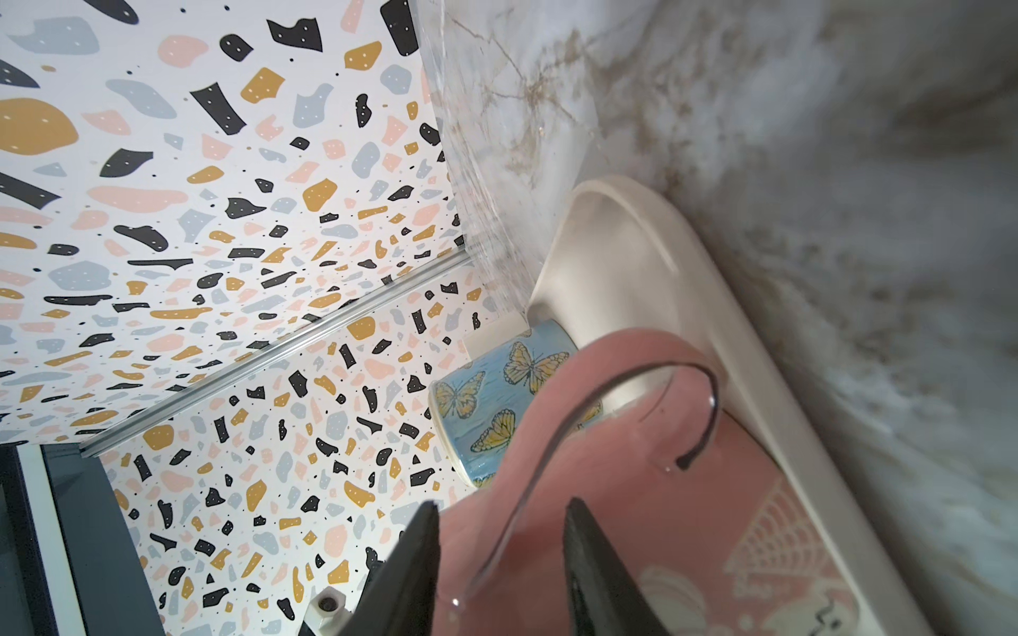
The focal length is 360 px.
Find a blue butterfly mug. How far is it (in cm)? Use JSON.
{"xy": [479, 400], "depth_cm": 25.3}
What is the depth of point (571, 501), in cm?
9.3
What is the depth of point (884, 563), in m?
0.077
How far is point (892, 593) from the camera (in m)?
0.076
